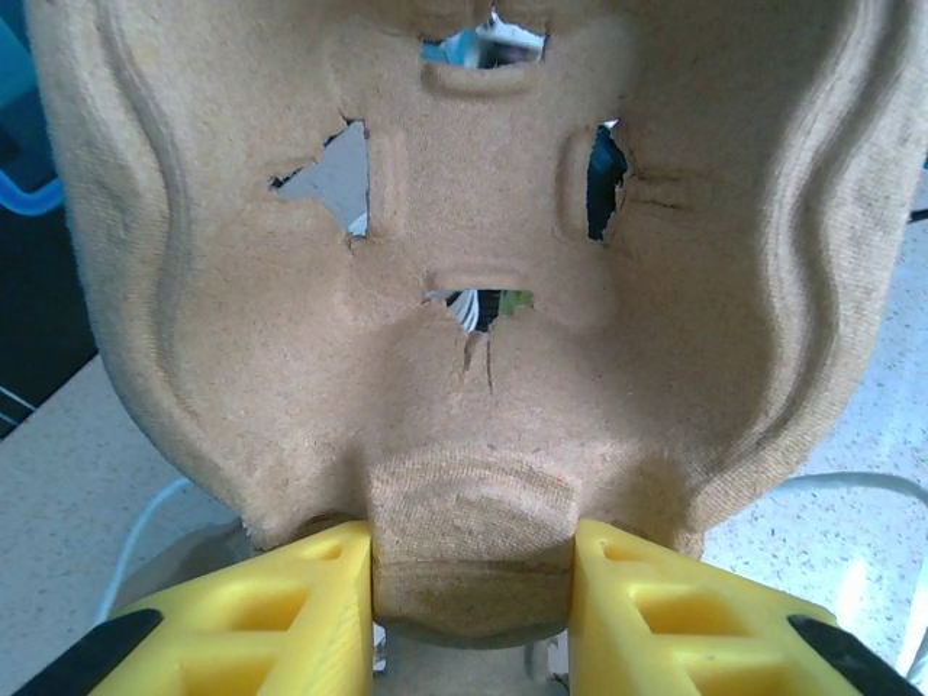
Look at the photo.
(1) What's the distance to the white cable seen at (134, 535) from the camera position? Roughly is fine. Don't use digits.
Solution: Four hundred fifty-eight millimetres
